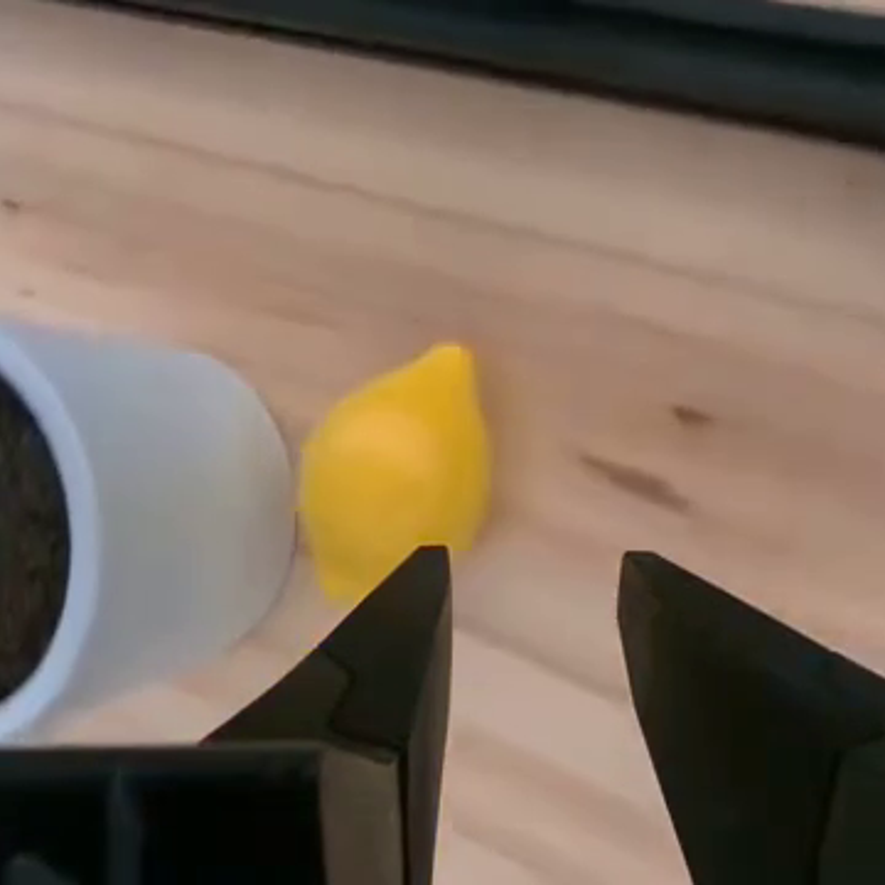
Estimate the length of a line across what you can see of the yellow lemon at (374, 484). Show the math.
Physical span ≈ 5.0 cm
Edge pixels: (300, 521), (487, 430)
Span in the image = √((487 − 300)² + (521 − 430)²) = 208 px
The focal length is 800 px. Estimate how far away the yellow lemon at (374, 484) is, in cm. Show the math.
Distance = focal length × physical span / span in the image = 800 × 5.0 / 208 = 19.2 cm
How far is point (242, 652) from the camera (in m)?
0.23
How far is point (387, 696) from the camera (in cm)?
6.6
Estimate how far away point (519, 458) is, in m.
0.20
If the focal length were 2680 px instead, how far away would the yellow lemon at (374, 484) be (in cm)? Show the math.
Distance = focal length × physical span / span in the image = 2680 × 5.0 / 208 = 64.4 cm
